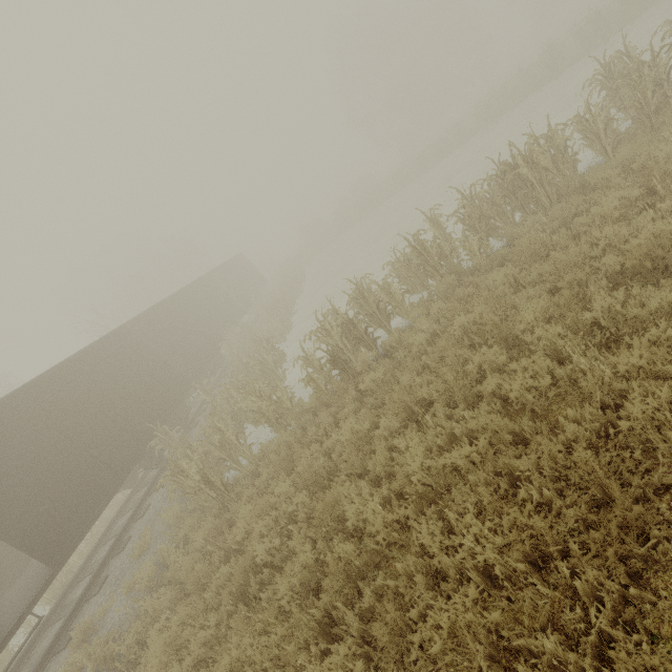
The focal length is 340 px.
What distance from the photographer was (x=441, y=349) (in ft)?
19.7

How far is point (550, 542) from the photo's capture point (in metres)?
3.05

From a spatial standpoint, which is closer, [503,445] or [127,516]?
[503,445]

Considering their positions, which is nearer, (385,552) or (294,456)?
(385,552)

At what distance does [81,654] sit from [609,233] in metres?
11.9

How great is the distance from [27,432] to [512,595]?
425 inches

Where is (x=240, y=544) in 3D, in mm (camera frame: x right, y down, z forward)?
(-1870, 4102, 6613)

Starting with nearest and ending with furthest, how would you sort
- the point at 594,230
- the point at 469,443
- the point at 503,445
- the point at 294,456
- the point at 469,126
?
1. the point at 503,445
2. the point at 469,443
3. the point at 594,230
4. the point at 294,456
5. the point at 469,126

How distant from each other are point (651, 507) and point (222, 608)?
225 inches

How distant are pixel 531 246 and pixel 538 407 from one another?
148 inches

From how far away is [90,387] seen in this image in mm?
10617

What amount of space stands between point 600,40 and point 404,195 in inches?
564

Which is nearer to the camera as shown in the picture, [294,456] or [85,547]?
[294,456]

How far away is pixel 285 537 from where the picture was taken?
555 cm

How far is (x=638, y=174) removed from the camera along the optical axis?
6.52 meters

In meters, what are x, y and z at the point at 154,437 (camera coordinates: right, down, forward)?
(-6.13, 3.43, 11.38)

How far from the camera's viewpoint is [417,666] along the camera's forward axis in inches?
122

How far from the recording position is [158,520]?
910 cm

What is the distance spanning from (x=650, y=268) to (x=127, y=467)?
1262 cm

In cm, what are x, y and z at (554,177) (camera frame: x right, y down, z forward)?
(563, -407, 865)

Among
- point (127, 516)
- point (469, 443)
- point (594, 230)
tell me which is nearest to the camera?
point (469, 443)

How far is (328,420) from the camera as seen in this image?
23.5ft
